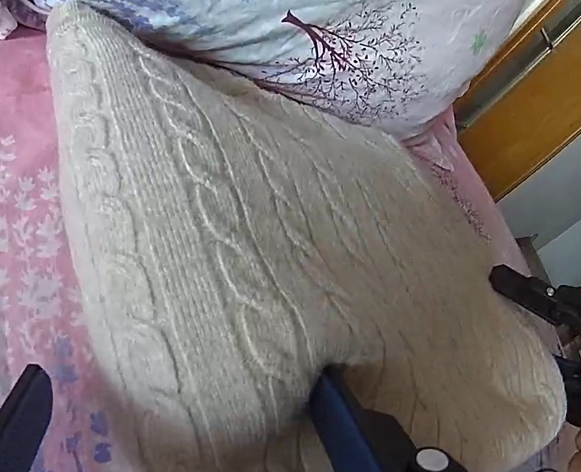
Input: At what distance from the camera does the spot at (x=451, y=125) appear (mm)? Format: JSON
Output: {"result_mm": 625}
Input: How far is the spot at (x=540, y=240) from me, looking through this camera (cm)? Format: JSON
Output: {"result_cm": 378.2}
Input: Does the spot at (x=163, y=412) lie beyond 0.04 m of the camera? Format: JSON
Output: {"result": true}
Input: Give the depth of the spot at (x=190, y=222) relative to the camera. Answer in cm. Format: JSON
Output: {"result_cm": 12.6}
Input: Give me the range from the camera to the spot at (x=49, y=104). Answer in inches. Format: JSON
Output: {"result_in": 6.7}
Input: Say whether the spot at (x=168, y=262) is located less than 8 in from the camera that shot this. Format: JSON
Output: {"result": true}
